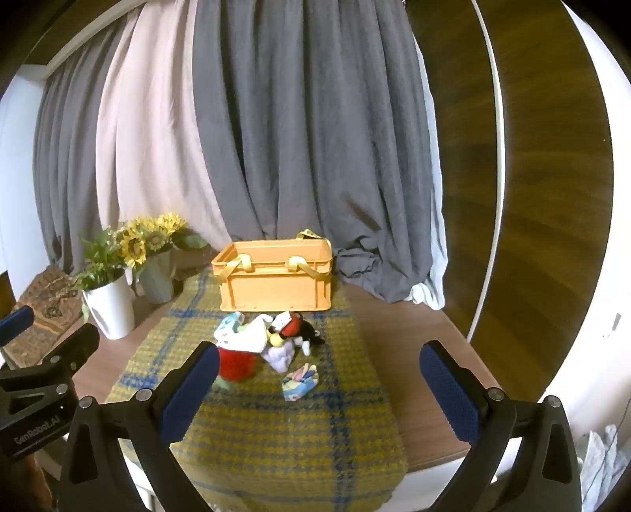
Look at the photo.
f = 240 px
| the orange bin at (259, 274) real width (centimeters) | 27.3 |
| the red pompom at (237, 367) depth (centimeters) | 36.0 |
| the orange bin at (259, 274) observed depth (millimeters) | 555 |
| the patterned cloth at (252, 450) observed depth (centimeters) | 25.8 |
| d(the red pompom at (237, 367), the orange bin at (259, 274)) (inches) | 9.7 |
